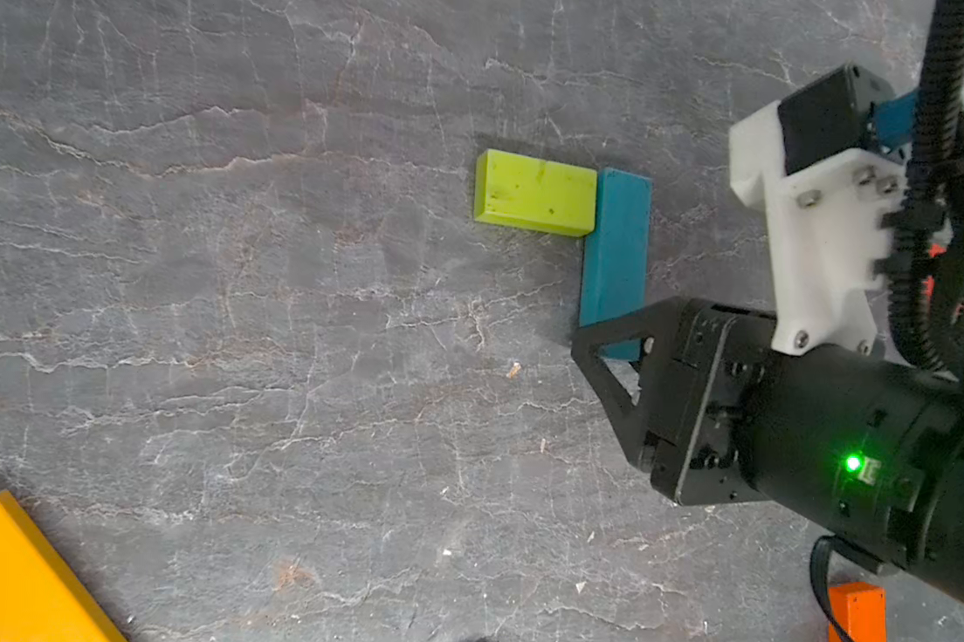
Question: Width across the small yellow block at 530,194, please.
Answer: About 3.2 cm, judging by the image.

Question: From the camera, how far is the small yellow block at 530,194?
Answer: The depth is 28.4 cm.

